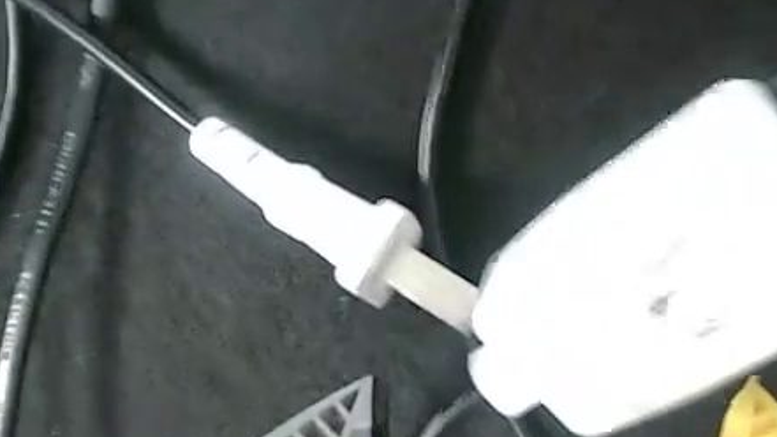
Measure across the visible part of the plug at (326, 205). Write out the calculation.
Physical size ≈ 5.0 cm
Edges: (240, 130), (467, 328)
Size in the image = √((467 - 240)² + (328 - 130)²) = 301 px
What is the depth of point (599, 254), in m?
0.10
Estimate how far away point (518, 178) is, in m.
0.13
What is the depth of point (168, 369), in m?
0.15
